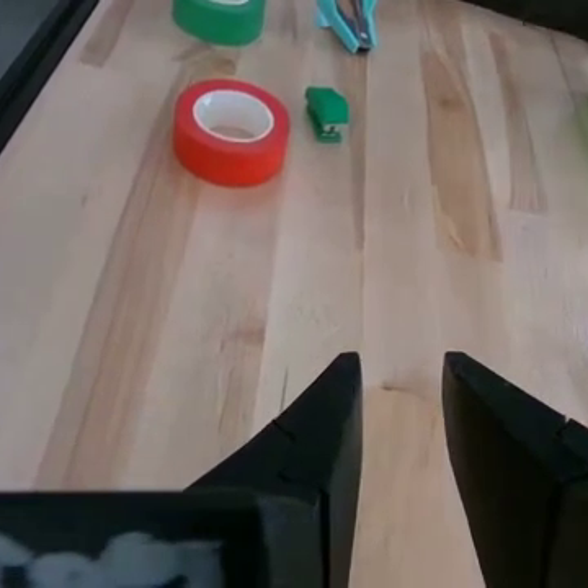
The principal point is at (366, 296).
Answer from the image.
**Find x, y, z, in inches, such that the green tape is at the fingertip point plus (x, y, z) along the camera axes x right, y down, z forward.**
(-3.9, -7.6, 9.7)

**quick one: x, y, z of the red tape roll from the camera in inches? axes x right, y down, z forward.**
(-2.8, -3.8, 11.4)

